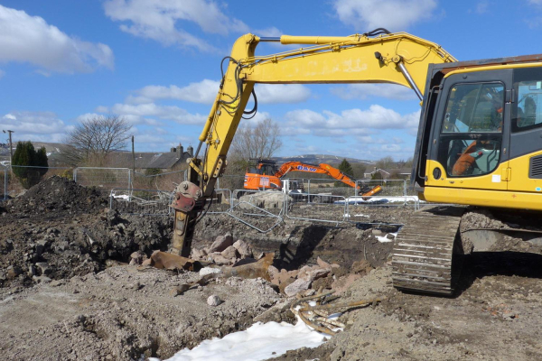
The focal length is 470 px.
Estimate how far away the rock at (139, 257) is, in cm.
981.2
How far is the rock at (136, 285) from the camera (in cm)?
737.9
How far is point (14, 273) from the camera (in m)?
7.887
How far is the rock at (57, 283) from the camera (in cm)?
763.5
